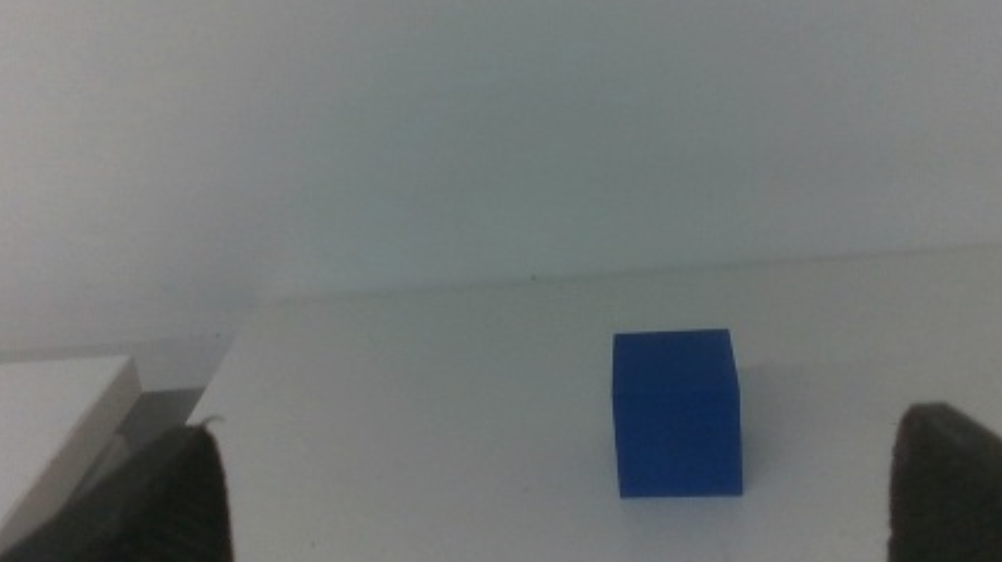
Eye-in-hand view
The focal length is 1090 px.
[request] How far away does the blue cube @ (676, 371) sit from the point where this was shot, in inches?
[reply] 17.4 inches.
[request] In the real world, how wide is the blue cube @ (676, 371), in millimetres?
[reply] 49 millimetres.
